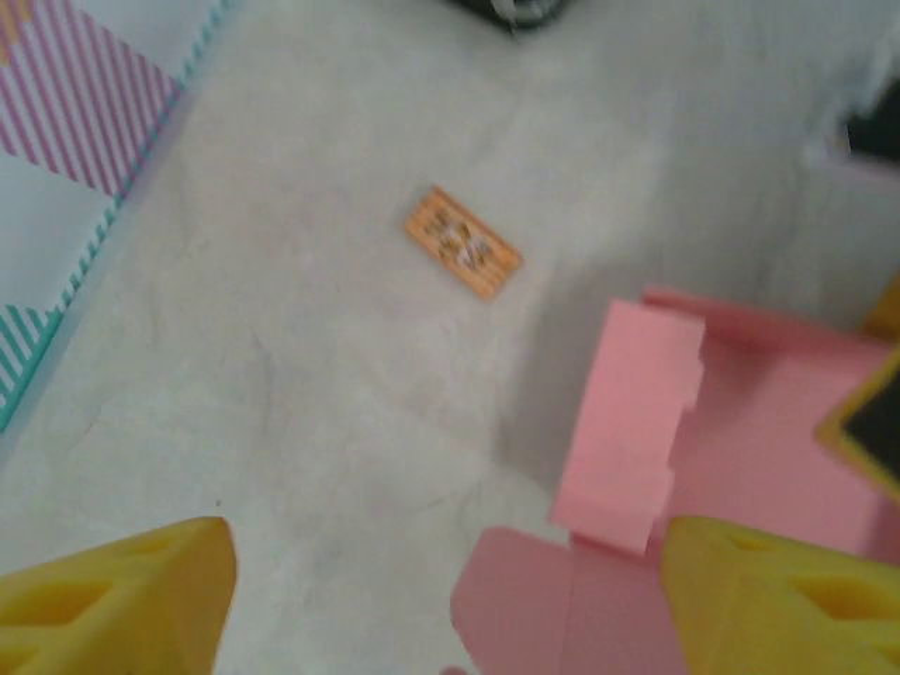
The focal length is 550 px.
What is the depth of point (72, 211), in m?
0.342
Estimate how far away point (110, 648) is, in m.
0.061
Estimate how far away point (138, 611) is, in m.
0.066
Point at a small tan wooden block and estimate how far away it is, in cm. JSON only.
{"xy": [467, 246], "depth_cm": 27.7}
